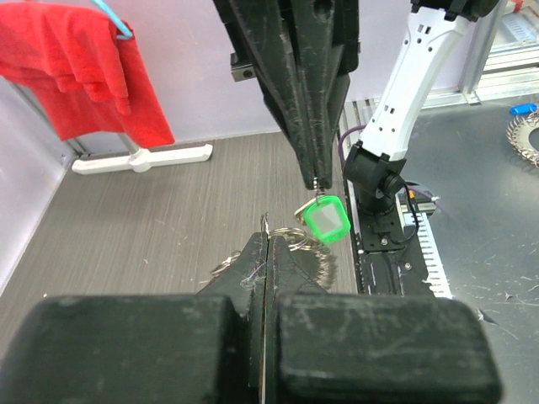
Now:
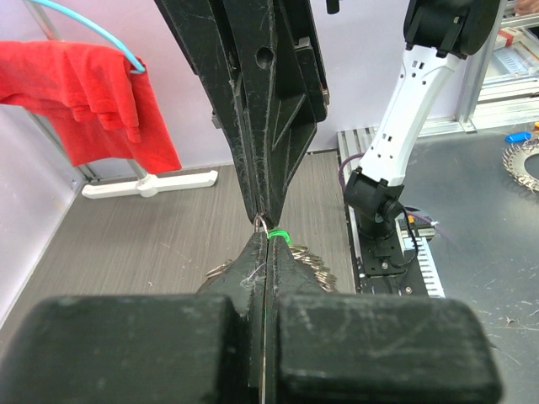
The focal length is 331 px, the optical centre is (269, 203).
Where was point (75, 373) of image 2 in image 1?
on the gripper
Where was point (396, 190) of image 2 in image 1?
[397, 165]
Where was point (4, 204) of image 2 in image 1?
out of view
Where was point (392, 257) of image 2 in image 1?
[391, 233]
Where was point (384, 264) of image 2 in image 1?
[383, 240]
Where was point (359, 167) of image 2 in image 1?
[359, 141]
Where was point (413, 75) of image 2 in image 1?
[419, 41]
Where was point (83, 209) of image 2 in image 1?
[74, 186]
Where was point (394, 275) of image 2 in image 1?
[393, 251]
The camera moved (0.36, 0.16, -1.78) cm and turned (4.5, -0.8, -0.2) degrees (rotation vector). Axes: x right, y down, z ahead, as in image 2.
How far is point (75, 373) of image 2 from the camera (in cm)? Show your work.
Same point in image 1: it moves with the camera, so can't triangulate
Depth by eye ~ 3.1 cm
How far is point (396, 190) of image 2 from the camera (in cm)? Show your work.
Same point in image 1: (397, 165)
Lens distortion: small
Without the rotation = (397, 165) rotated by (-4.5, 0.8, 0.2) degrees = (402, 191)
Disparity in x = 402 - 396 = 6 px, too small to triangulate
Depth by eye ~ 51.2 cm
